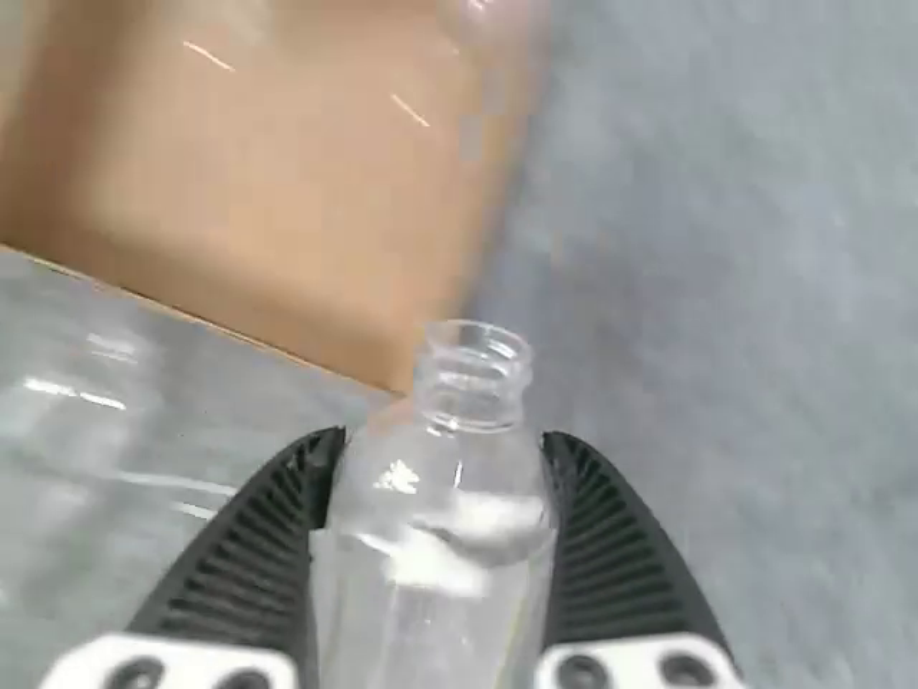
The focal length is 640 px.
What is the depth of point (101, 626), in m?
0.239
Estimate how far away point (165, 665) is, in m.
0.071
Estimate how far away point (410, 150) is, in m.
0.281
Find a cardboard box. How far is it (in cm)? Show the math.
Location: (278, 168)
Edges: (24, 55), (497, 207)
Size in the image = √((497 - 24)² + (207 - 55)²) = 497 px
Actual size ≈ 19.3 cm
Distance from the camera = focal length · actual size / size in the image = 640 · 19.3 / 497 = 24.9 cm
